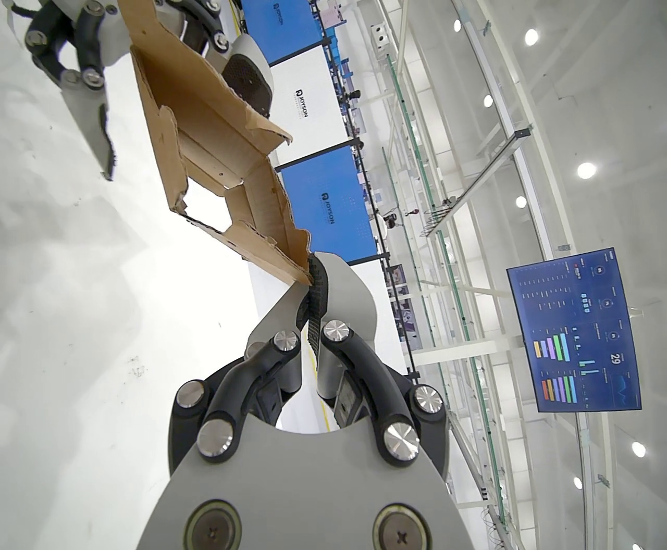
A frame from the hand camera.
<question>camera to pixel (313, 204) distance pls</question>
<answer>3.03 m</answer>
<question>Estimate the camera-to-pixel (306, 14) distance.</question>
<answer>2.71 m</answer>
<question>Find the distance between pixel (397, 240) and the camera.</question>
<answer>4.81 m</answer>
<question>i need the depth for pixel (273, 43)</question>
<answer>2.83 m</answer>
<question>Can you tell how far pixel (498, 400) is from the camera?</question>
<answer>4.44 m</answer>
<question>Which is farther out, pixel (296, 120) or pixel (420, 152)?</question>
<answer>pixel (420, 152)</answer>
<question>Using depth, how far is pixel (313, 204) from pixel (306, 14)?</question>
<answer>2.14 m</answer>
